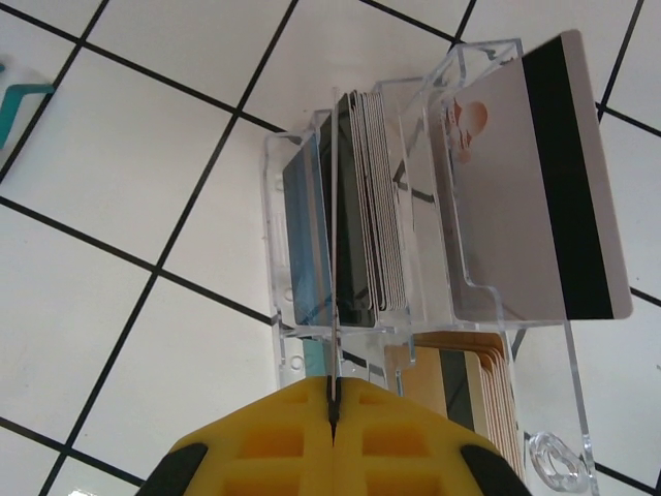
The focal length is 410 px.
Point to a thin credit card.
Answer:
(334, 248)

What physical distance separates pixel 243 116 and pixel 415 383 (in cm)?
17.1

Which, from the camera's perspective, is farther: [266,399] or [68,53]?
[68,53]

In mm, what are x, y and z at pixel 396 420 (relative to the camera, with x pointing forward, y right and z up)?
(71, 12, -30)

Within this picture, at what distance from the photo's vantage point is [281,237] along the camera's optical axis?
0.225 metres

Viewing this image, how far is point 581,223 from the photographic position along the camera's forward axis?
11.8cm

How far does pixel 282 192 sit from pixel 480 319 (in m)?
0.130

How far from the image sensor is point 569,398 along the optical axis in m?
0.226

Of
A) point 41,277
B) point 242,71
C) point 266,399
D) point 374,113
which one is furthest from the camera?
point 242,71

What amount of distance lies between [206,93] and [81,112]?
0.231 ft

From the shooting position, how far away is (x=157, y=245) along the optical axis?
222mm

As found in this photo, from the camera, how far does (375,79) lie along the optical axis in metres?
0.243

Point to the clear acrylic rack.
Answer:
[279,207]

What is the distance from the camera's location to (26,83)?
228mm

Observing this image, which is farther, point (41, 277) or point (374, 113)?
point (41, 277)

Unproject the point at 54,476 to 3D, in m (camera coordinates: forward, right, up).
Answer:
(0.203, -0.138, -0.114)

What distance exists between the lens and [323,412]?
0.243 ft

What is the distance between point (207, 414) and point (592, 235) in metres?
0.192

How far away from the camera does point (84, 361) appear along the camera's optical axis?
8.32 inches

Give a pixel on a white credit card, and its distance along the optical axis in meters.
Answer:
(506,196), 0.137 meters
